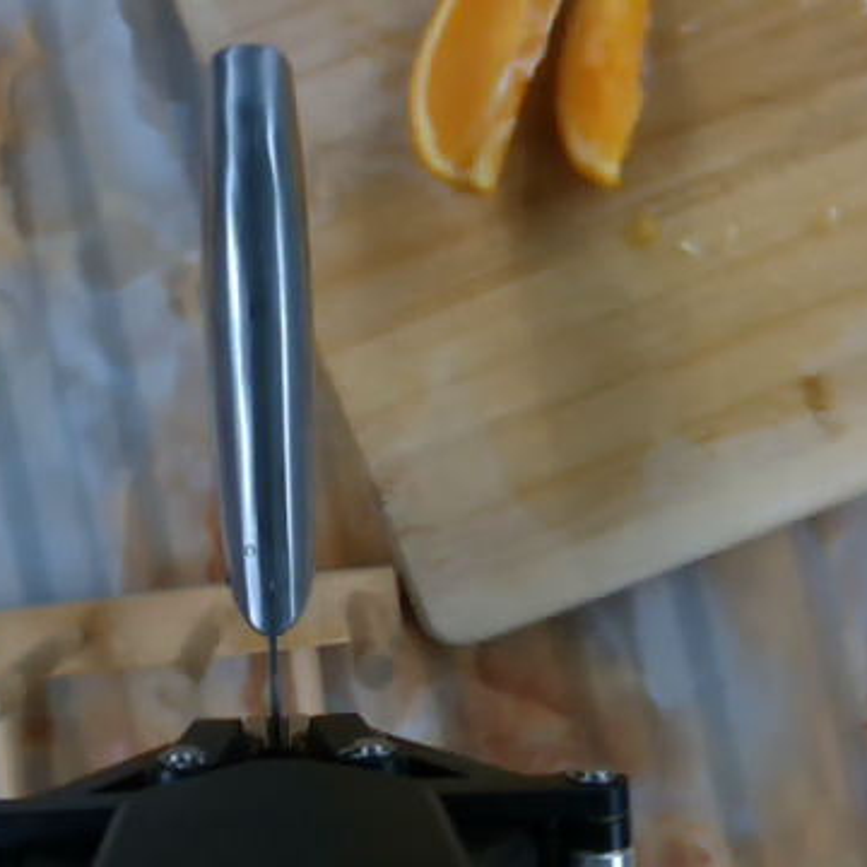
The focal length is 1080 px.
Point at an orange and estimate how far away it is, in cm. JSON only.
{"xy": [466, 145], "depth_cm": 30.2}
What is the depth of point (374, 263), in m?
0.33
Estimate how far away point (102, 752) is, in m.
0.35
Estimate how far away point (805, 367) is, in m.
0.33
